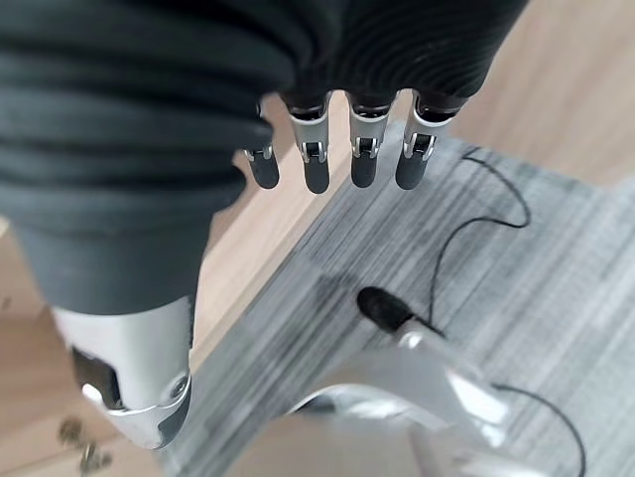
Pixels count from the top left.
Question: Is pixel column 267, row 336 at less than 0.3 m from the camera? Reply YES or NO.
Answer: NO

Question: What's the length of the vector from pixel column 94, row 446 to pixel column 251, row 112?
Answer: 0.637 m

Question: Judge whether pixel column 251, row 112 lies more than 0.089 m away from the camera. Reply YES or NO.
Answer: NO

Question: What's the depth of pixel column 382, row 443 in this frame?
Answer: 0.172 m

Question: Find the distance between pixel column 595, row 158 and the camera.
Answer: 0.487 m

